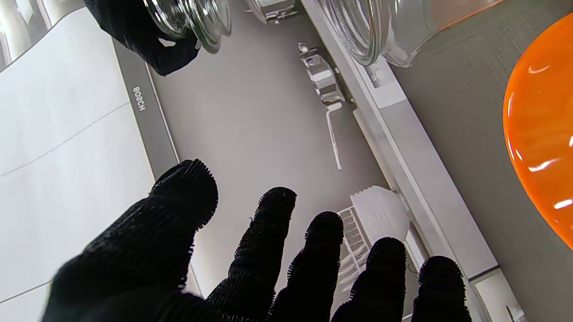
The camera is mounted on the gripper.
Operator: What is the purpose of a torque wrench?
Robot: A torque wrench is used to tighten a fastener to a specified torque.
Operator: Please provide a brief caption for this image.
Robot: Gloved hands reach into view near a Bosch appliance, with glassware and a glossy rounded object close by.
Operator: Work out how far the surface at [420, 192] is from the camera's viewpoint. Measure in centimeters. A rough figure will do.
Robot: 46 cm
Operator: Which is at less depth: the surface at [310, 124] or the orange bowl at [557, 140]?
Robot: the orange bowl at [557, 140]
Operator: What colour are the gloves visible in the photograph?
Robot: The gloves are black.
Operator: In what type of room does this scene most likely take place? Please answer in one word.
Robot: Kitchen
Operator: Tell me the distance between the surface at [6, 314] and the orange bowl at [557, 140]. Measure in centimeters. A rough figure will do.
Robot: 82 cm
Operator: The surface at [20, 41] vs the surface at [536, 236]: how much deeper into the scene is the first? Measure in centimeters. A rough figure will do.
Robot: 29 cm
